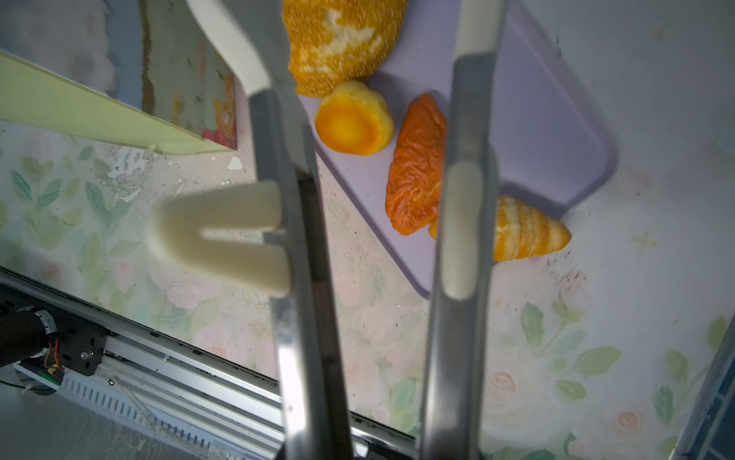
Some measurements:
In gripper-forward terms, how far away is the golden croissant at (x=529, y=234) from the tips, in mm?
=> 174
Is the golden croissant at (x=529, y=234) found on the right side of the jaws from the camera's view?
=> yes
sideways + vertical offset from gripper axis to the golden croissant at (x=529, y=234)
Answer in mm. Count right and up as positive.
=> (160, -24)
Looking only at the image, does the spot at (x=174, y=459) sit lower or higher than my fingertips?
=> lower
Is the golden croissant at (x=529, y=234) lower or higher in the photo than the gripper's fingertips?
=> higher
